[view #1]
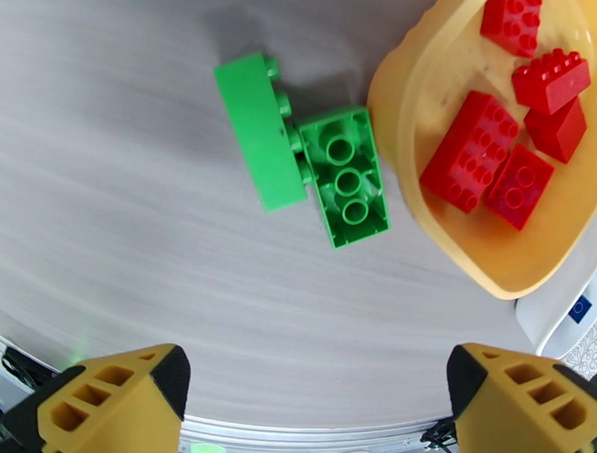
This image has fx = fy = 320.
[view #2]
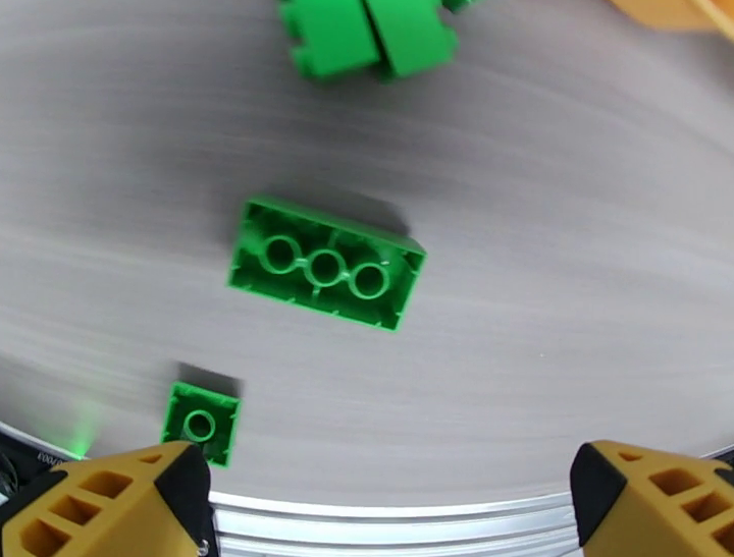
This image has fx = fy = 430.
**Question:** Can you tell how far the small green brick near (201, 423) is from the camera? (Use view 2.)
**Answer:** Roughly 17 cm from the viewpoint.

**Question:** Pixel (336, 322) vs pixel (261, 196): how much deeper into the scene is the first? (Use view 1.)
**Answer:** The gap is 8 cm.

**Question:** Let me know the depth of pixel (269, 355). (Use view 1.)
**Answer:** Roughly 22 cm.

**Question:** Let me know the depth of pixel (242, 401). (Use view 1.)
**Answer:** That's 24 cm.

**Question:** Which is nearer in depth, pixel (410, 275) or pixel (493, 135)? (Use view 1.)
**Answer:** Pixel (493, 135), I think.

